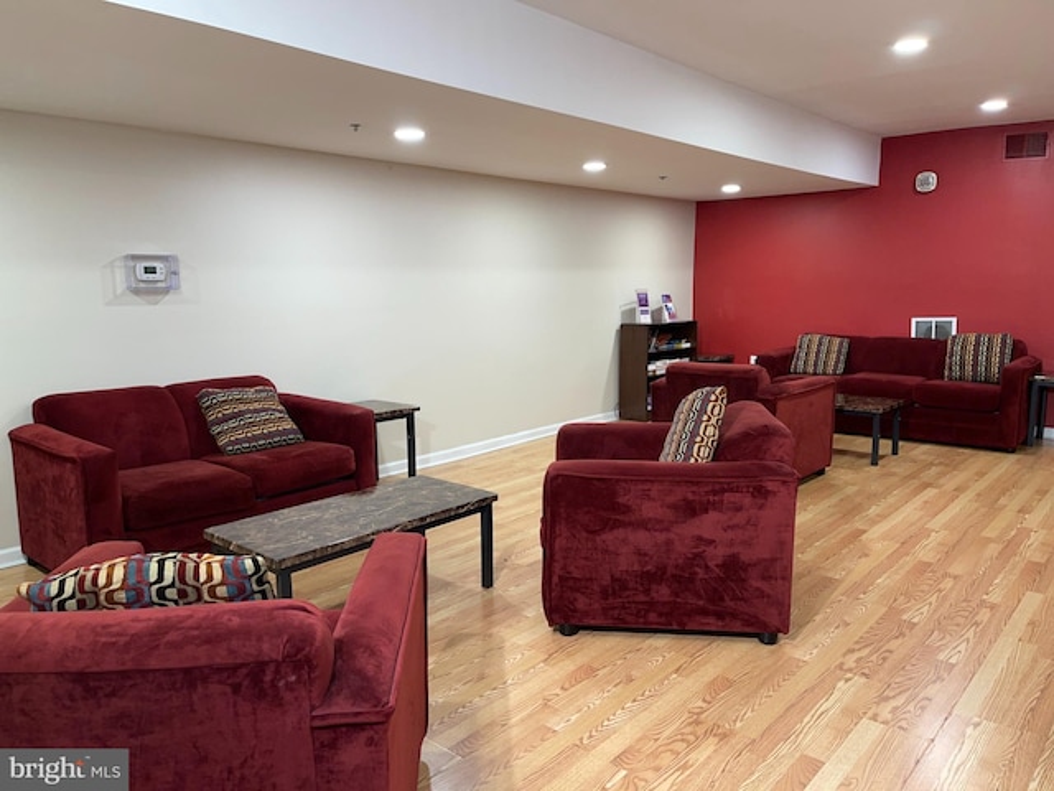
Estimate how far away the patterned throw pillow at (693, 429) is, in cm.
292.4
